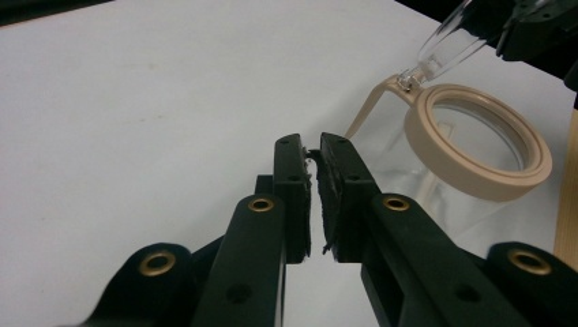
The surface at (547,203) is farther from the camera than the surface at (123,247) by 103 mm.
The surface at (303,75) is at a depth of 329 mm.
The surface at (160,258) lies at a distance from the surface at (131,109) of about 224 mm.
Looking through the camera, the surface at (160,258) is about 61 mm away.
The camera depth at the surface at (150,153) is 225 mm.
